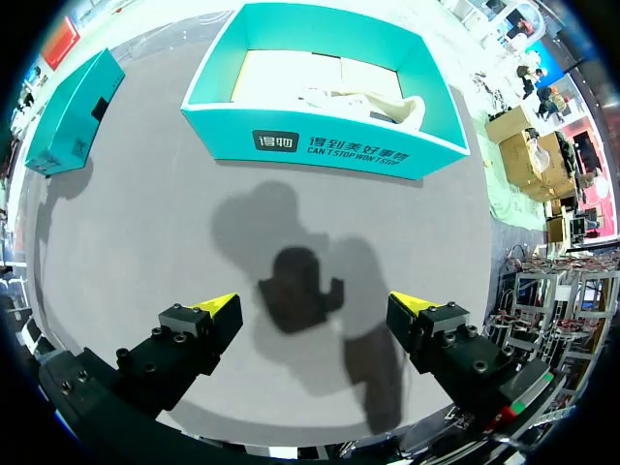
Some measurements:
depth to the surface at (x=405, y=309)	8.7 cm
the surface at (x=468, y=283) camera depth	35.2 cm
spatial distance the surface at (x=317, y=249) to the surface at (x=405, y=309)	22.5 cm
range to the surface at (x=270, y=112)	18.2 cm
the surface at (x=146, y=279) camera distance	25.5 cm
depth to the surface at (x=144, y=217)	26.6 cm
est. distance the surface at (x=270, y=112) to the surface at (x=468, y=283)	49.1 cm
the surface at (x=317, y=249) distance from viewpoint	30.8 cm
